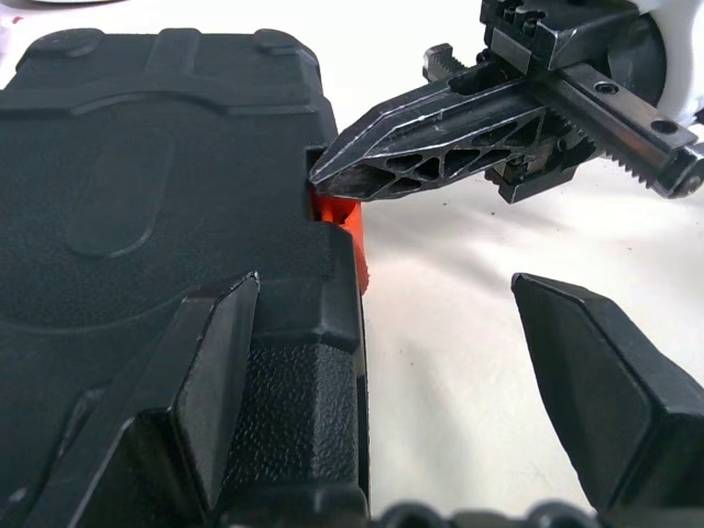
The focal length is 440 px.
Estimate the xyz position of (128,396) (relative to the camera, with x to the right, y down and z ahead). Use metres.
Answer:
(-0.031, 0.018, 0.060)

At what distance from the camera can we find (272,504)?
2.95 inches

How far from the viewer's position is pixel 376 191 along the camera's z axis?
13.5cm

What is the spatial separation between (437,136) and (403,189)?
0.02 m

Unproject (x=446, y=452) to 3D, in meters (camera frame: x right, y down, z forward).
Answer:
(0.031, 0.061, 0.140)

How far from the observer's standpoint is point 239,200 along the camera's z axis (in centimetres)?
12.7

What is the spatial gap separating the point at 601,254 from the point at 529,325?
5.05 inches

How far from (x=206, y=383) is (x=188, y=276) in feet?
0.15

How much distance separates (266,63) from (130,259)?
0.365 feet

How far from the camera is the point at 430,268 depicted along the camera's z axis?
19.0 cm

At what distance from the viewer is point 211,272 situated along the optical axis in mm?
109

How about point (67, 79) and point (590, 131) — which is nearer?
point (590, 131)

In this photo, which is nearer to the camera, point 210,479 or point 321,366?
point 210,479

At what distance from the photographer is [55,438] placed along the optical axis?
0.08 m

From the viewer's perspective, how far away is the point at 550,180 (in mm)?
159

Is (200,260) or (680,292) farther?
(680,292)

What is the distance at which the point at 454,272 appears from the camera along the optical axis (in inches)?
7.43

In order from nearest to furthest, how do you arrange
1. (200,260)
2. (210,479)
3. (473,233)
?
1. (210,479)
2. (200,260)
3. (473,233)

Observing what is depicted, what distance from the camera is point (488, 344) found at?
0.17 m

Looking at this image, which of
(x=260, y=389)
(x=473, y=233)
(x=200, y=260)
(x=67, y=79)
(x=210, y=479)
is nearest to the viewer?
(x=210, y=479)

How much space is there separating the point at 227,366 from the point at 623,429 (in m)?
0.07

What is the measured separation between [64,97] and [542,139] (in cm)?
16.9

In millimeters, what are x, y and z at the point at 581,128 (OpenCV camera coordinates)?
(64, -38, 119)
